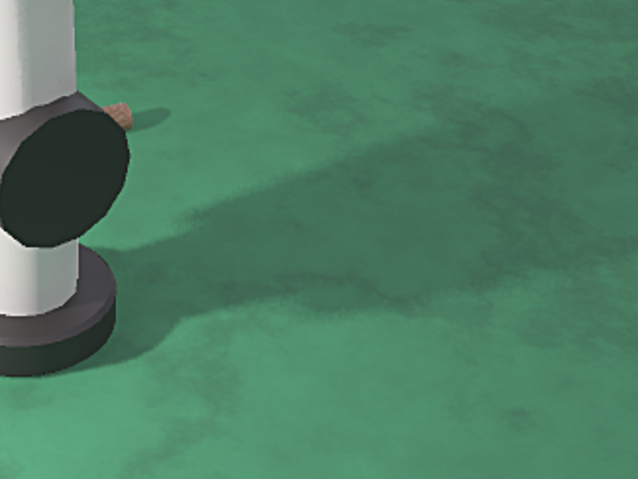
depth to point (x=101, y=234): 1.3 meters
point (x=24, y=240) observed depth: 1.0 meters
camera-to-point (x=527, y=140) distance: 1.4 meters
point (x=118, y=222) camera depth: 1.3 meters
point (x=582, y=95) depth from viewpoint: 1.5 meters
